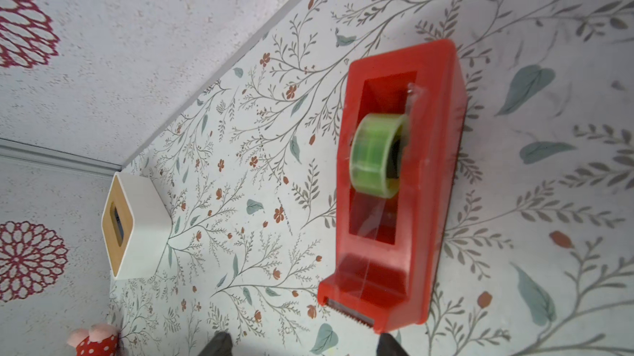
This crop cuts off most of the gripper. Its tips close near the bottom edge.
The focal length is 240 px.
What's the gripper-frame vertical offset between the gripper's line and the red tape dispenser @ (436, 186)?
Up by 3.9cm.
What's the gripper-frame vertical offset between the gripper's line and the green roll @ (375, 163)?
Up by 5.2cm.
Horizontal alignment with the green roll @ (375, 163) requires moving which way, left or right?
Right.
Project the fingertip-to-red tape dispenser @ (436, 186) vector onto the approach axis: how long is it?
6.4cm.
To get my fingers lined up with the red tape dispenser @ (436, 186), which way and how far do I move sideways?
Right by 7.3cm.
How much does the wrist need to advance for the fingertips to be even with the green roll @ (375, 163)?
5.9cm.
